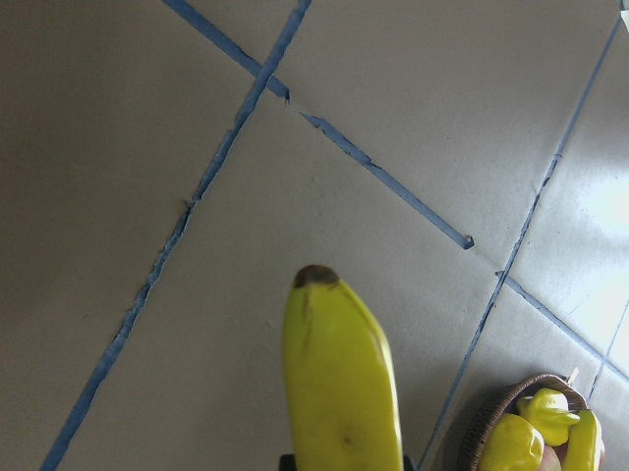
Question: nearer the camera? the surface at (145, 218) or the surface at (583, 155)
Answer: surface at (145, 218)

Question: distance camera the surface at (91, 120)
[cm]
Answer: 27.6

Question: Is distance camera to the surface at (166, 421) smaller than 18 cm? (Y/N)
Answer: N

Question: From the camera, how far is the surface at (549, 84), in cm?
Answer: 54.9

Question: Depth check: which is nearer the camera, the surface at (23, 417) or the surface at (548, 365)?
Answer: surface at (23, 417)

